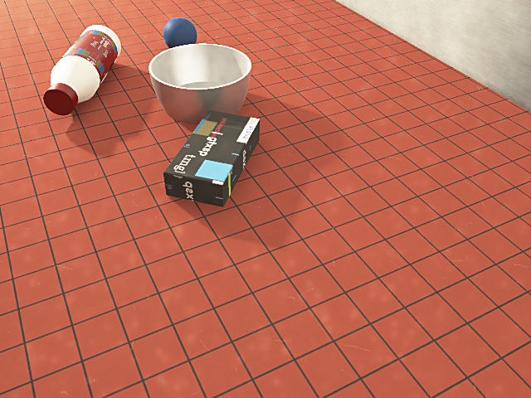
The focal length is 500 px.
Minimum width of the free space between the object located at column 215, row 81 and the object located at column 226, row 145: 0.007 meters
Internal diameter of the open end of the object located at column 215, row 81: 0.101 meters
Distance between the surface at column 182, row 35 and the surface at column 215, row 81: 0.088 meters
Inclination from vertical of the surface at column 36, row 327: 90°
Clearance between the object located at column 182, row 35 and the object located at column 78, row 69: 0.055 meters
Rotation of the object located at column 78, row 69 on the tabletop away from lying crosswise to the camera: 87°
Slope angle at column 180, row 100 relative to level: 82°
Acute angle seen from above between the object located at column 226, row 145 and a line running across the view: 74°
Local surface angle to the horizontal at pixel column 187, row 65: 79°
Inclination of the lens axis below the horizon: 41°
